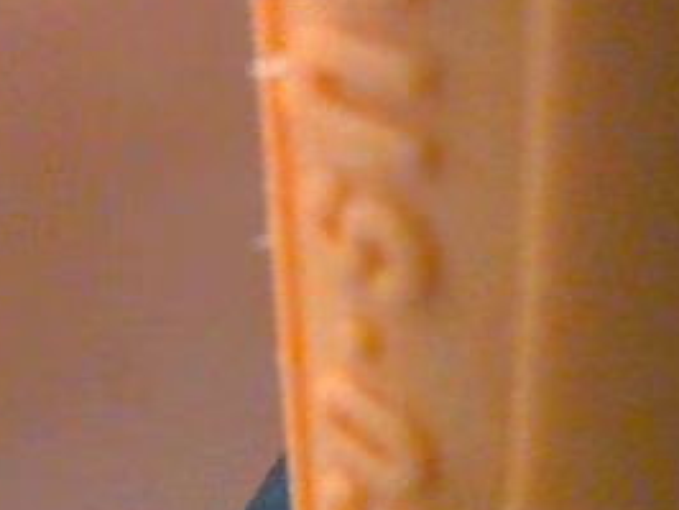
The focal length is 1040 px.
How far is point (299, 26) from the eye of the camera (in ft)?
0.190

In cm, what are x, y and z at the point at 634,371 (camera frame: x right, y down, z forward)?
(1.6, 0.6, 5.5)

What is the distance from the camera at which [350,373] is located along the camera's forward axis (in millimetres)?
65

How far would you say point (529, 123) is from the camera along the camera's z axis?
5.1cm

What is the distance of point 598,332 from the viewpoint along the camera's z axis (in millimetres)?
55

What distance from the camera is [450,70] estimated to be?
5.2 centimetres

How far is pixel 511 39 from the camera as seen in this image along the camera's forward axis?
0.050m

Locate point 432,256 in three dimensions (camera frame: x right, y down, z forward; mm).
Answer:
(5, 0, 58)

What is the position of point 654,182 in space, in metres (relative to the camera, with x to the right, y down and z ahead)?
(0.016, -0.004, 0.050)

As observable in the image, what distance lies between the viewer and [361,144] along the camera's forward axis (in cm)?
5.7

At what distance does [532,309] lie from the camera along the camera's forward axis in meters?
0.056

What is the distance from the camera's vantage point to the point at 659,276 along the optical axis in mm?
52
